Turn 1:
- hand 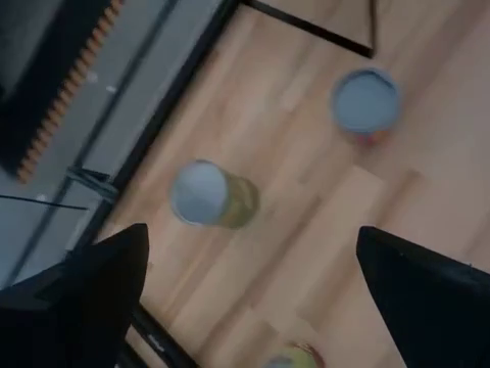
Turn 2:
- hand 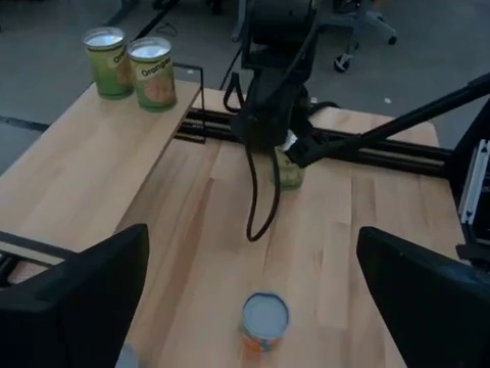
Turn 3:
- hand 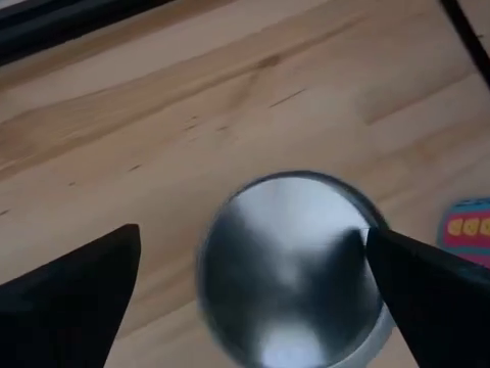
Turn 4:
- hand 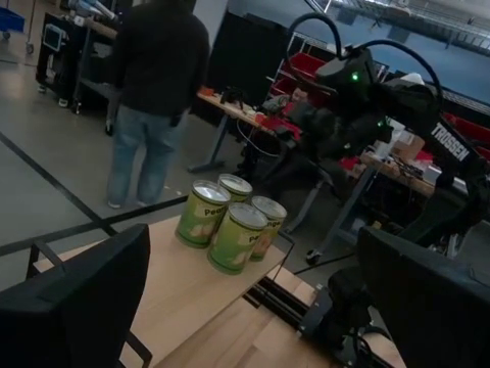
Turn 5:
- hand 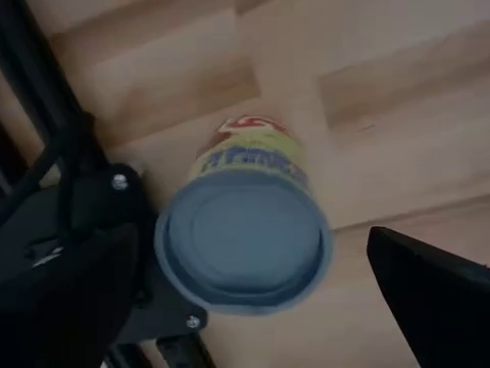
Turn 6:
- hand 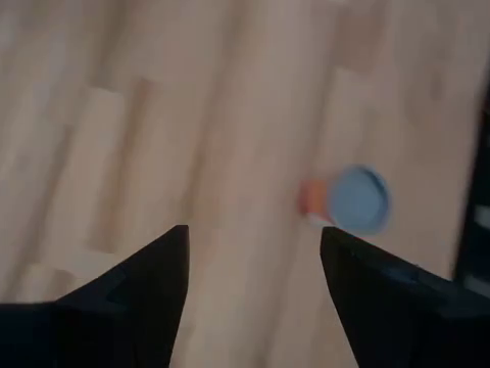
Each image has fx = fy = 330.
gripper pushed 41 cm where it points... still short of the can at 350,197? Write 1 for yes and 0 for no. 0
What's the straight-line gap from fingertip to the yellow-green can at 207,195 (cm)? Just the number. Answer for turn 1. 22.3
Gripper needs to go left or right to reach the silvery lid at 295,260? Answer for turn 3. right
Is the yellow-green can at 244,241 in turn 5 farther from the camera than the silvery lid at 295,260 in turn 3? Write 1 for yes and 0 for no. 1
